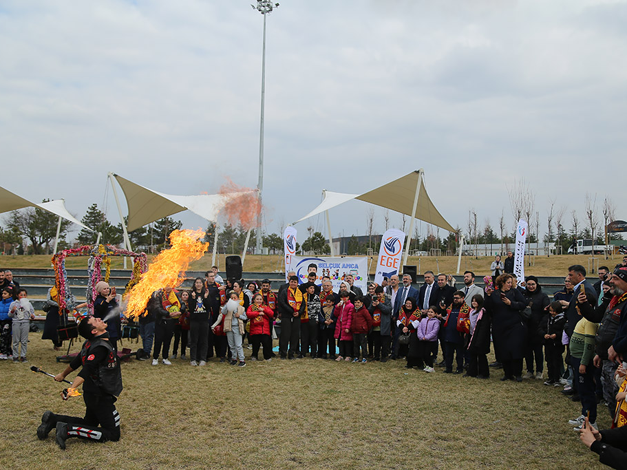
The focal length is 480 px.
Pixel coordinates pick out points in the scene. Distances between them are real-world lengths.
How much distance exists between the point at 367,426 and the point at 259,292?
493 cm

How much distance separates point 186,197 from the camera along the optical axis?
22732mm

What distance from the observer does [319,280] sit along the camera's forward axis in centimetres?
1332

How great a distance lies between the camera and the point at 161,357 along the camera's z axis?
1037 cm

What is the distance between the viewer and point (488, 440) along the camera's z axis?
5530 millimetres

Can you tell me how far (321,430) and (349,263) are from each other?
7.59m

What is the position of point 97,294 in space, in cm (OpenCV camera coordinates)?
(-422, 116, 935)

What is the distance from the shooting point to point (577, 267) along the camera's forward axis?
674cm

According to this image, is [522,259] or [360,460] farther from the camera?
[522,259]

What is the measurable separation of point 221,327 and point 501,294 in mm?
5637

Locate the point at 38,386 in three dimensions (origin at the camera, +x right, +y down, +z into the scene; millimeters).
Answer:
(-4459, 2454, 7752)

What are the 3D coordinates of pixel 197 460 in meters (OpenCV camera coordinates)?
(-1.21, 2.35, 4.97)

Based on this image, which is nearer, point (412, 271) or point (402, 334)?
point (402, 334)

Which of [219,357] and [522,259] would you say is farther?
[522,259]

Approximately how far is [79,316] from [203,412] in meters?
4.07

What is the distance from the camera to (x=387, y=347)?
405 inches

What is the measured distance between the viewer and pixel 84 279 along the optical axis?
22524mm

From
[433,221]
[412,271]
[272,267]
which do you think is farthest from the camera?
[272,267]

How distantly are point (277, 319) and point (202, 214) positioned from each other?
10.6 meters

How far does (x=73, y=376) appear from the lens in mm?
8611

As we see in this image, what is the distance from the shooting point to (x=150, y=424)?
19.9 ft

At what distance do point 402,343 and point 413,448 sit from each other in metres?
4.91

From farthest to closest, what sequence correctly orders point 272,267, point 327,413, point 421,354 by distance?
1. point 272,267
2. point 421,354
3. point 327,413
